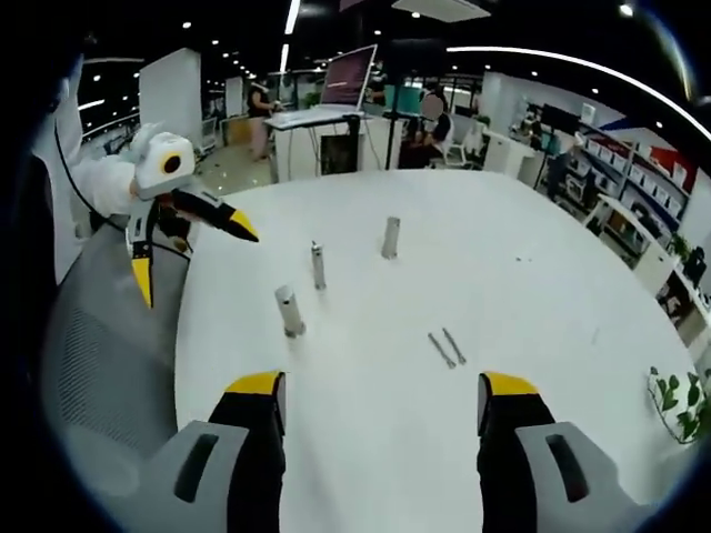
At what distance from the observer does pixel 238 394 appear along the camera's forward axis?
7.4 centimetres

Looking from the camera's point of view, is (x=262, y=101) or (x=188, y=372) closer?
(x=188, y=372)

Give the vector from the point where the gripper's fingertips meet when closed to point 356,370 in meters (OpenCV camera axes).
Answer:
(-0.019, 0.040, 0.103)

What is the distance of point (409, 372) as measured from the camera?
230mm

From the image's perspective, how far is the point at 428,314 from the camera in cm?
29.0

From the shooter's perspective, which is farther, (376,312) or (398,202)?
(398,202)

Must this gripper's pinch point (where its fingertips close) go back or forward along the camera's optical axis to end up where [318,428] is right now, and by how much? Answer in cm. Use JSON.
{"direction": "forward", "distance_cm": 5.4}

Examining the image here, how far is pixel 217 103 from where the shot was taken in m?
3.164

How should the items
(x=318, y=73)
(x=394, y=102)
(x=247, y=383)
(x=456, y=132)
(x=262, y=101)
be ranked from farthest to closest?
(x=318, y=73), (x=262, y=101), (x=456, y=132), (x=394, y=102), (x=247, y=383)

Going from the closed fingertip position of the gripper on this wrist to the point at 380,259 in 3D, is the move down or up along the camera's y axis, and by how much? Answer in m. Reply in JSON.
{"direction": "up", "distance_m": 0.082}

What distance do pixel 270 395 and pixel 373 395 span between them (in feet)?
0.509

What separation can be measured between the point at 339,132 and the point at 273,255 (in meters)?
1.869

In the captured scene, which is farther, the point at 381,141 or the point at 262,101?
the point at 262,101

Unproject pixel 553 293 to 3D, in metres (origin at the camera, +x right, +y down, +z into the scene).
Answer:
(0.333, 0.039, 0.332)

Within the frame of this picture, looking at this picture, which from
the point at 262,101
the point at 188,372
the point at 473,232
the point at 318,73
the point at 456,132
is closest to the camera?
the point at 188,372

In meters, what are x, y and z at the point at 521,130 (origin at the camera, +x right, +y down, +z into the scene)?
(2.991, -2.816, 3.317)

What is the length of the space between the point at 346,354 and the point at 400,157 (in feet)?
7.725

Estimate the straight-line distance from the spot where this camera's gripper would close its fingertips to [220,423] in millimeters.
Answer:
90

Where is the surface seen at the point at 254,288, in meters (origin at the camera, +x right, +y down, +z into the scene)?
(-0.161, 0.022, 0.300)

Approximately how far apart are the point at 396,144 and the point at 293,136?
3.180 feet

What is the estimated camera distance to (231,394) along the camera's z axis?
73mm

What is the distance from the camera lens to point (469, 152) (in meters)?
2.800

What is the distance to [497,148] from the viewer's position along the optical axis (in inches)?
108.69

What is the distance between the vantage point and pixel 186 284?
28.8 cm

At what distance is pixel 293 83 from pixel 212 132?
1.989 metres

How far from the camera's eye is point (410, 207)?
509 mm

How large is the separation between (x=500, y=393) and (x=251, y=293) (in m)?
0.305
